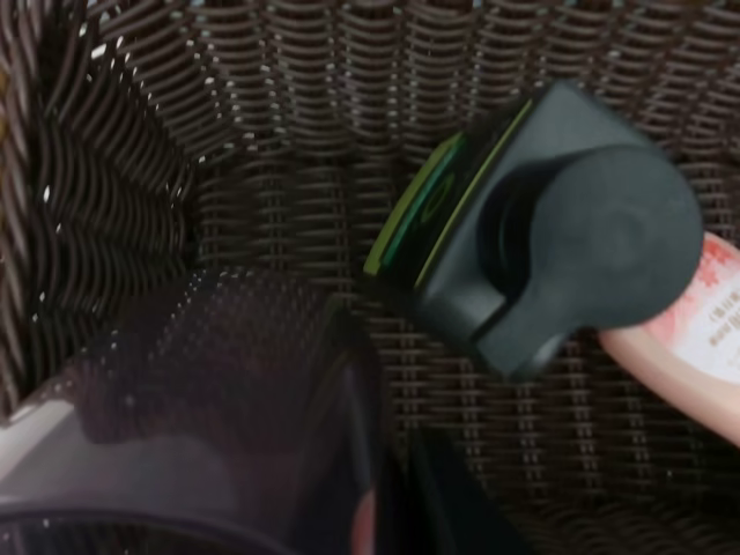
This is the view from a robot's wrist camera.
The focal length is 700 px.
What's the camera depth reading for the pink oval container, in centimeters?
21.6
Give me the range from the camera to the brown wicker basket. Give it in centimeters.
21.6
